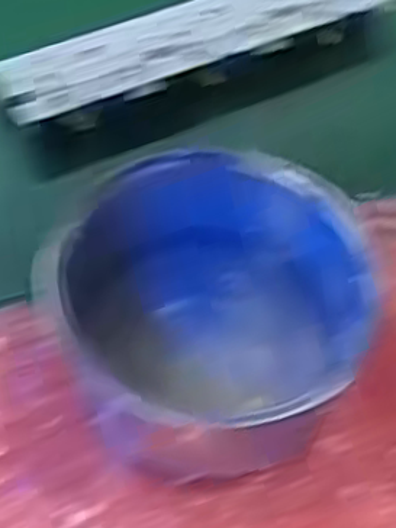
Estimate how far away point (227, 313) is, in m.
0.32
